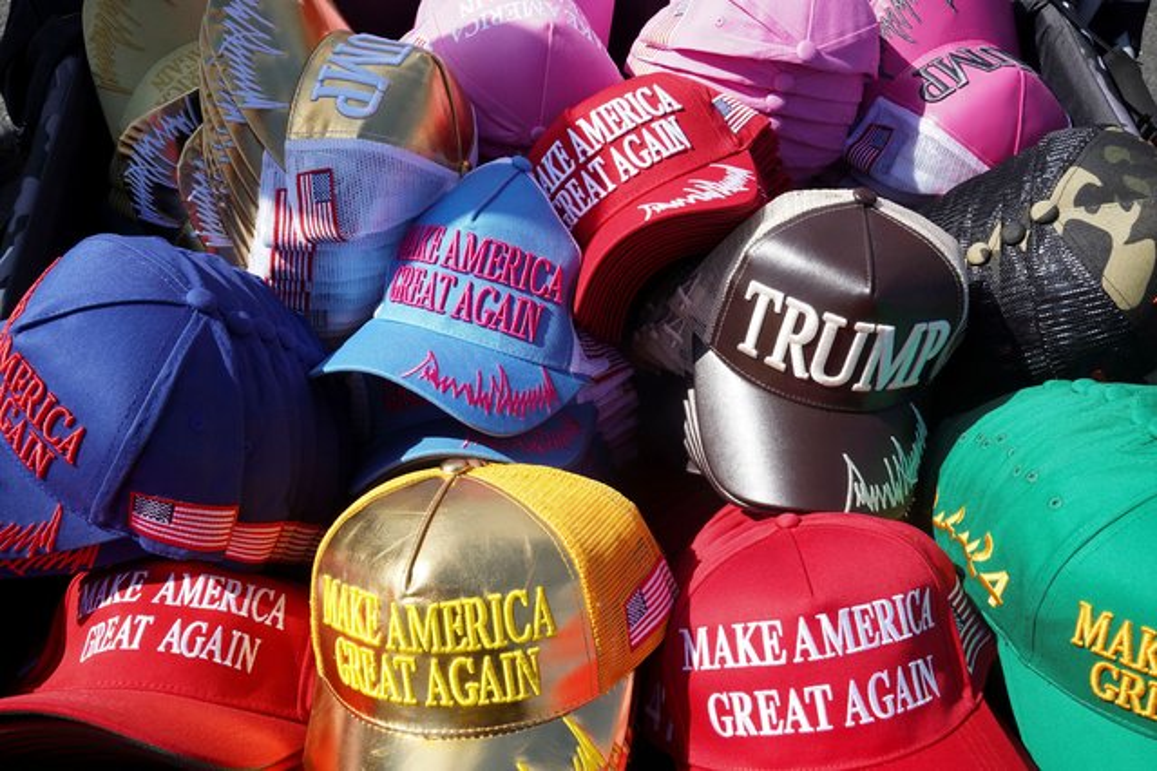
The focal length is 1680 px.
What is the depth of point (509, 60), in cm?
120.4
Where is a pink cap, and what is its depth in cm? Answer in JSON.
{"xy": [951, 120], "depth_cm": 126.1}
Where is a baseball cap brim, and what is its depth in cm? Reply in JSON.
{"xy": [484, 750], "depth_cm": 93.0}
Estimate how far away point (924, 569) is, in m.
1.025
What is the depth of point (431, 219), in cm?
111.8
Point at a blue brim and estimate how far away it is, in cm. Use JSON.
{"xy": [457, 377], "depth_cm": 106.1}
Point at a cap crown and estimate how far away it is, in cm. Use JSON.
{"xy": [484, 599], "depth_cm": 93.2}
